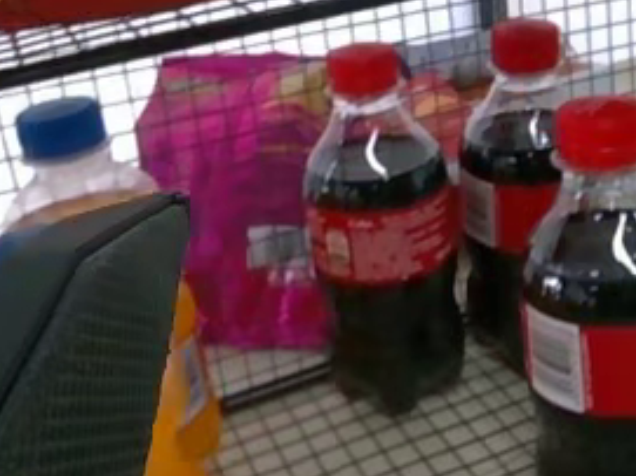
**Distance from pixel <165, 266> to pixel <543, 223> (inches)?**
About 8.5 in

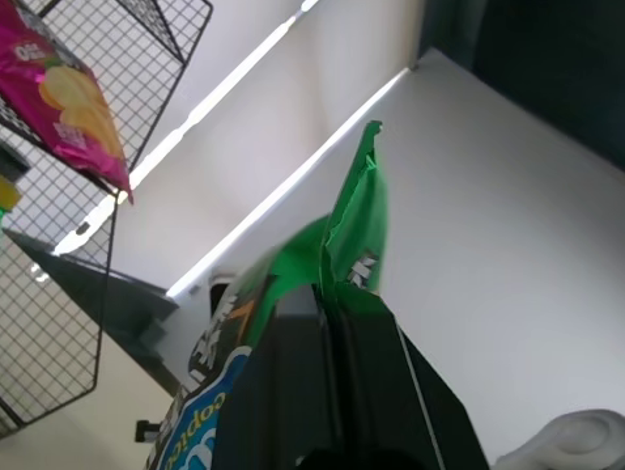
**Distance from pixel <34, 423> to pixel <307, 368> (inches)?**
About 18.6 in

